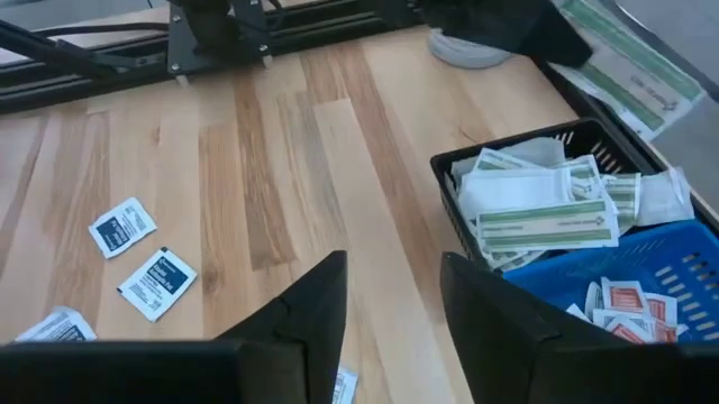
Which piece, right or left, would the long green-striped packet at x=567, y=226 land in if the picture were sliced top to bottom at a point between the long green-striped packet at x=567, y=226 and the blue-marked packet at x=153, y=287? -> Right
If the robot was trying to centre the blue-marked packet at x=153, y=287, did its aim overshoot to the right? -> Yes
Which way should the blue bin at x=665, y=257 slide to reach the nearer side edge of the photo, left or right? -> Right
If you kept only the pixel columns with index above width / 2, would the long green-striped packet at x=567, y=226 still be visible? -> Yes
